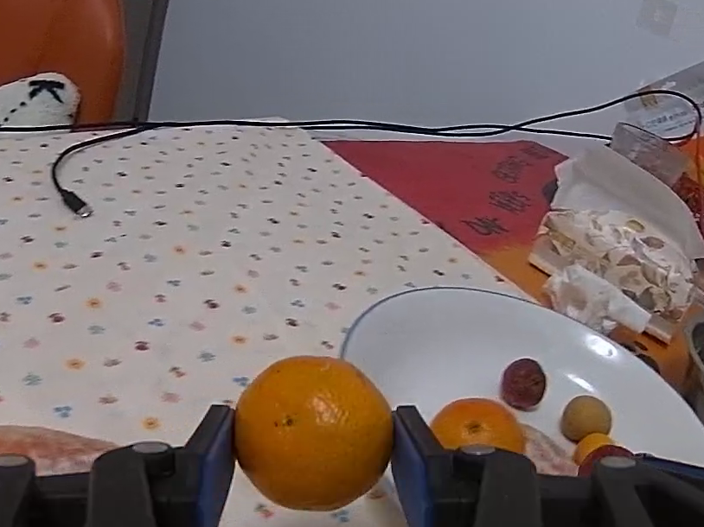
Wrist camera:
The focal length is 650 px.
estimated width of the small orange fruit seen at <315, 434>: 4 cm
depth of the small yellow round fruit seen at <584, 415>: 30 cm
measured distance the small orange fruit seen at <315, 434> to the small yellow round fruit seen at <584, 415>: 22 cm
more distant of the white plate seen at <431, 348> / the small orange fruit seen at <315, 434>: the white plate
